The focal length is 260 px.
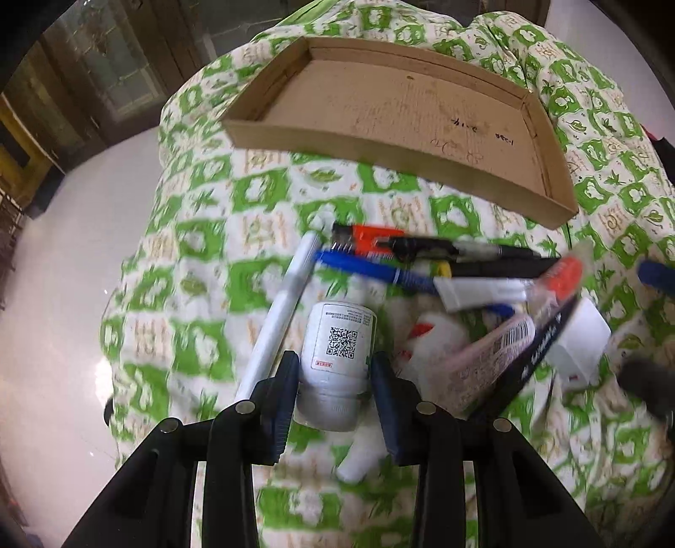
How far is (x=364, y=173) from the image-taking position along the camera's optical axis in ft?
0.592

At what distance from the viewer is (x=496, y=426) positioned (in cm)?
6.3

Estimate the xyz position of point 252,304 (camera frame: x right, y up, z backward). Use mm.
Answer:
(-47, -9, -145)

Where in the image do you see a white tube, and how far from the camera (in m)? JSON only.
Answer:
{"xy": [481, 291], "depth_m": 0.142}

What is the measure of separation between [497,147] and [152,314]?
0.327 meters

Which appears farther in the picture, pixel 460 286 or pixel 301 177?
pixel 301 177

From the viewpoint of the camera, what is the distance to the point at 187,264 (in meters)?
0.151

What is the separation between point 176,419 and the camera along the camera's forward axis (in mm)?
67

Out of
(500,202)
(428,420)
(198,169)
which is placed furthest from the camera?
(198,169)

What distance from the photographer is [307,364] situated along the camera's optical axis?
0.359ft

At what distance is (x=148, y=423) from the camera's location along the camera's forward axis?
11.7 centimetres

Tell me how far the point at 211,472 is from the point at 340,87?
1.036 ft

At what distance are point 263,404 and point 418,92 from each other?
314 millimetres

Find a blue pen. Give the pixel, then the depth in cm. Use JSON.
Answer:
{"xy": [371, 269], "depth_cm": 14.8}

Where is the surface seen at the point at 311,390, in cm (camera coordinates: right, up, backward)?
(-1.0, -4.3, -10.5)

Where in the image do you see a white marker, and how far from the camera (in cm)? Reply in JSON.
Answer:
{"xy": [279, 312], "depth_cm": 14.3}

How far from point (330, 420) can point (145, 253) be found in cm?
19.1

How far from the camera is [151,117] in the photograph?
0.977 m

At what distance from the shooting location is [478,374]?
0.121 m

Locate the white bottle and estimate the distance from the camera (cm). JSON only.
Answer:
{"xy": [338, 358], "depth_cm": 10.6}

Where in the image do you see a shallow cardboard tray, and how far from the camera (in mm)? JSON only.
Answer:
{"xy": [549, 206], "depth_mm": 142}

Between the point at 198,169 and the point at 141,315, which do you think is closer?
the point at 141,315
